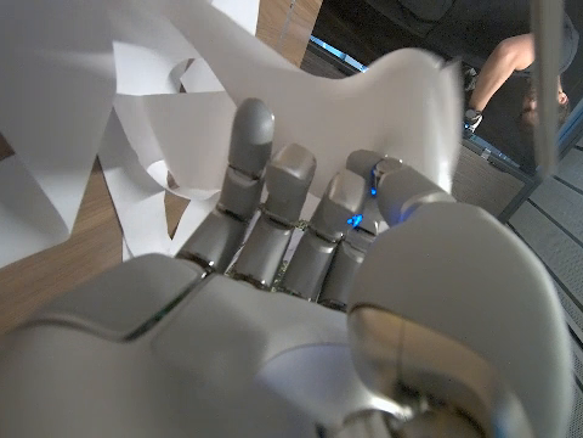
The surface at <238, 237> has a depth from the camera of 11.7 centimeters.
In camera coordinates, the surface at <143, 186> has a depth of 40.8 centimeters.
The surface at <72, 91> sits 20.3 centimeters from the camera.
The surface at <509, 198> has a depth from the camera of 190.4 centimeters.
